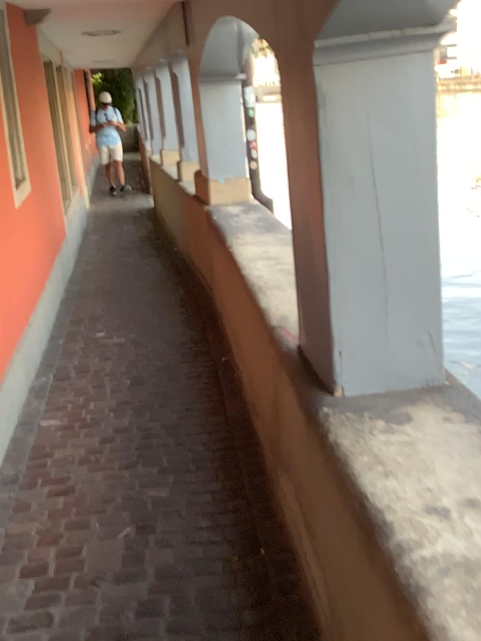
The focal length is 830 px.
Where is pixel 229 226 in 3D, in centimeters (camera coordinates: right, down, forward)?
(-6, -55, 482)

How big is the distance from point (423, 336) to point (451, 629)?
1039 mm

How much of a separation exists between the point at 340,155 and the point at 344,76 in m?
0.18

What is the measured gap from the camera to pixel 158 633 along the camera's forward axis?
2.26 metres

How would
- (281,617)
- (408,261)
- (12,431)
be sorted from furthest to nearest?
(12,431) → (281,617) → (408,261)

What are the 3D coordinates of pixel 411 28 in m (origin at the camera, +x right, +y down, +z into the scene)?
(0.38, -0.64, 1.83)

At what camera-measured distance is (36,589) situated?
251 cm

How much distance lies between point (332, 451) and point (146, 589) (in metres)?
0.94

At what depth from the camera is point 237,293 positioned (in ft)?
12.5

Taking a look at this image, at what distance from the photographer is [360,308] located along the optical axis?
2084mm

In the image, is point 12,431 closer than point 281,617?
No

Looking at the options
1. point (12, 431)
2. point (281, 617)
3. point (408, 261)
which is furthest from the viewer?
point (12, 431)

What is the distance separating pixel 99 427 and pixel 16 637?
5.06ft

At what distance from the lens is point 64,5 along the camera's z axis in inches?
194

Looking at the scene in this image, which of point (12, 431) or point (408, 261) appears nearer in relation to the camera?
point (408, 261)

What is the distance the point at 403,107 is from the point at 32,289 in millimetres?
3494

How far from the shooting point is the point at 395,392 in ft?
6.99

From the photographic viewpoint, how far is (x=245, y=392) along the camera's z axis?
3.30 m

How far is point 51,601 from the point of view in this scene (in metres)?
2.44

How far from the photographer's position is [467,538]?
143 cm

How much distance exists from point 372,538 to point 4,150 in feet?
11.2

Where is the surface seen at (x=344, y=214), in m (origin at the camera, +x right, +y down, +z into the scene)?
(0.25, -0.26, 2.02)
